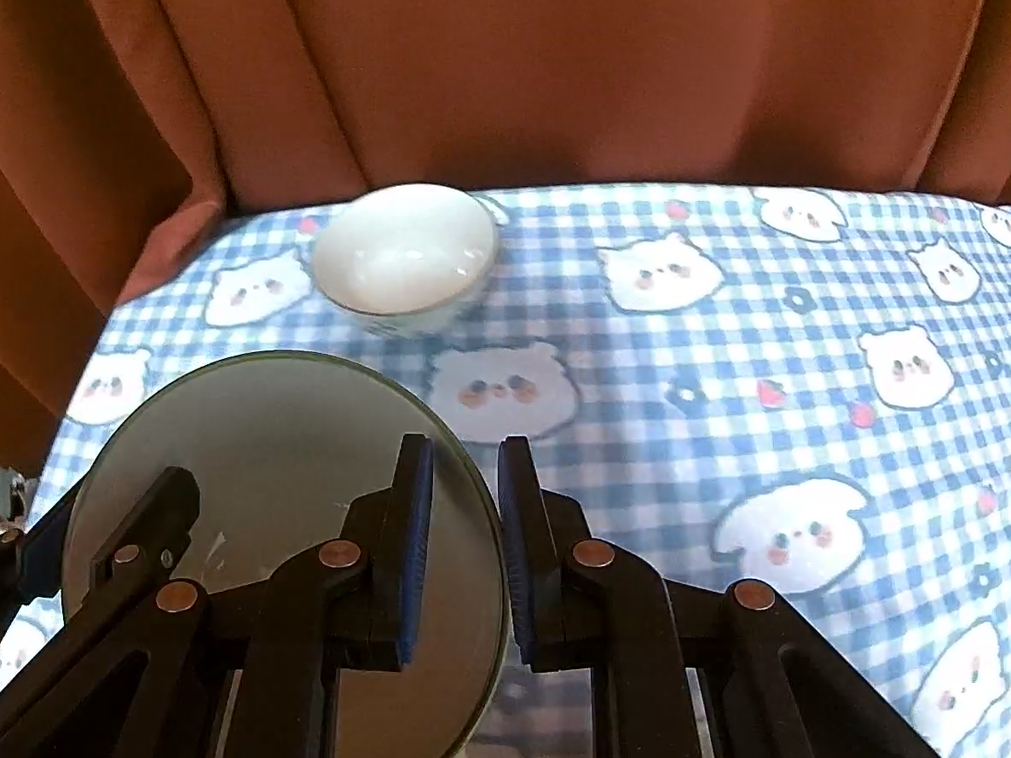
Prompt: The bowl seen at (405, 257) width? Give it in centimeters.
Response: around 11.8 cm

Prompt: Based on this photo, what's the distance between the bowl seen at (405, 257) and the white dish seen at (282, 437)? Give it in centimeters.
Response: around 26.1 cm

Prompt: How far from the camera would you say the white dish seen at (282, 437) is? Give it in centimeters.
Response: around 13.8 cm

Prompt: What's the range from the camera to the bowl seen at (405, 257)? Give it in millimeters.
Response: around 386 mm

